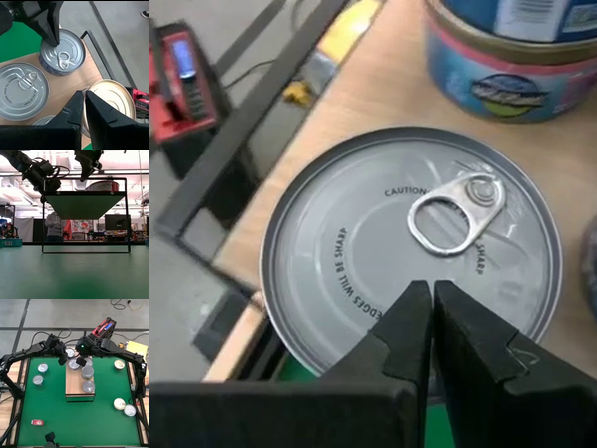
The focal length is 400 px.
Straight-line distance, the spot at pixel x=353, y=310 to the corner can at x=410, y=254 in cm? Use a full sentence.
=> Going straight from the spot at pixel x=353, y=310 to the corner can at x=410, y=254 covers 2.3cm.
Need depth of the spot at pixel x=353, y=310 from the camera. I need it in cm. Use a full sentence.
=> From where the picture was taken, the spot at pixel x=353, y=310 is about 11.2cm away.
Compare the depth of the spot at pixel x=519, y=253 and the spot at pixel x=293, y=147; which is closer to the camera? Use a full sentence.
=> The nearer to the camera, of the spot at pixel x=519, y=253 and the spot at pixel x=293, y=147, is the spot at pixel x=519, y=253.
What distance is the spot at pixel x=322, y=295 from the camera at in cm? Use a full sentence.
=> In camera coordinates, the spot at pixel x=322, y=295 has a depth of 11.5cm.
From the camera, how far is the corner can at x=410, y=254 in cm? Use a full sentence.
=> The corner can at x=410, y=254 sits 11.8cm from the camera.
